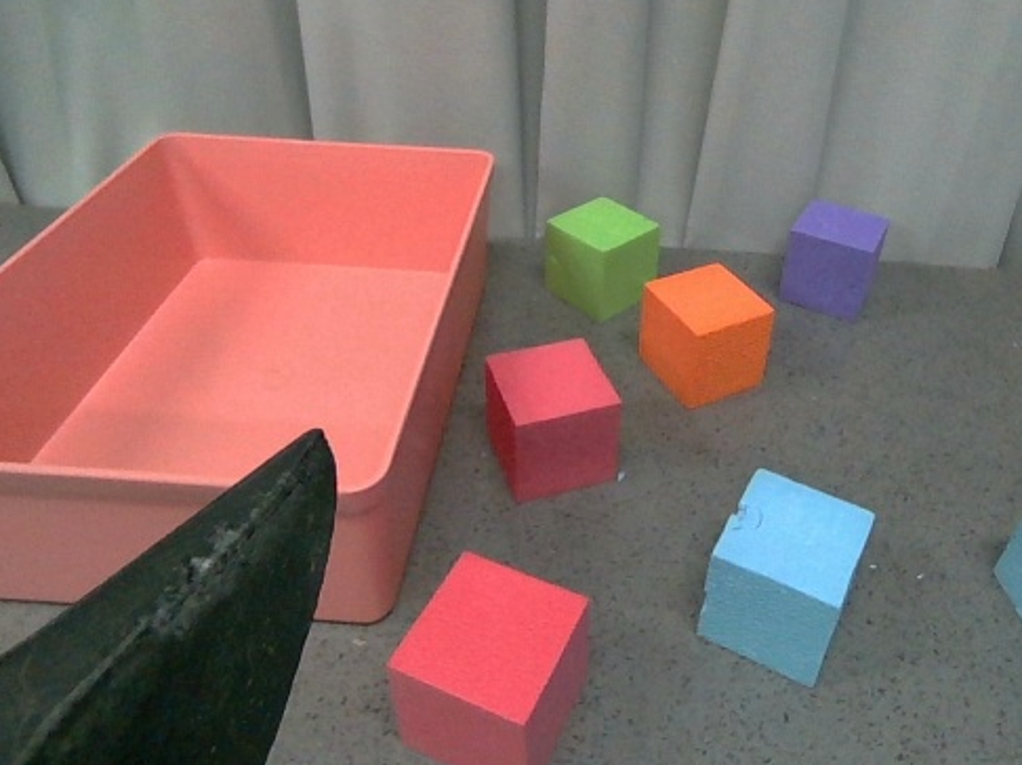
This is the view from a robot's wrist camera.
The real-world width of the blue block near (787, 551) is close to 6cm.
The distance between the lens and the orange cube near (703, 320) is 52cm.
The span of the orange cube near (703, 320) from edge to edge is 9cm.
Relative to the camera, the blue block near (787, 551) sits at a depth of 37cm.
